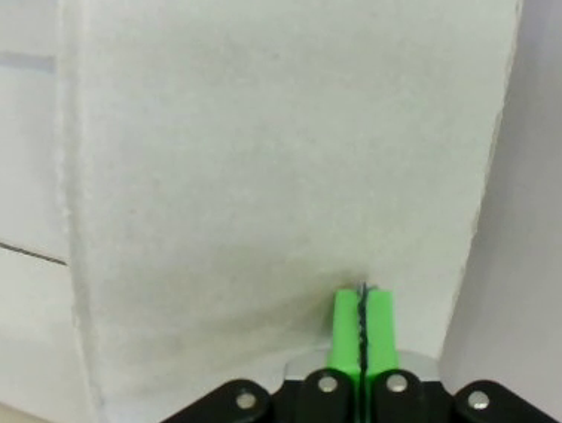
The spot at pixel 216,237 is at a depth of 13.4 cm.
Measured from the camera, the spot at pixel 430,105 is 12.7 cm away.
In this image, the depth of the spot at pixel 263,249 is roughly 13.8 cm.
From the lens, the spot at pixel 497,255 is about 20.7 cm away.
As the crow flies, the spot at pixel 216,237 to the spot at pixel 561,90 is 13.9 cm.
The spot at pixel 147,15 appears at a camera distance of 10.9 cm.
Measured from the camera, the spot at pixel 513,231 is 20.1 cm away.
The direct distance between the spot at pixel 430,105 and the spot at pixel 147,15 works out to 7.1 cm.
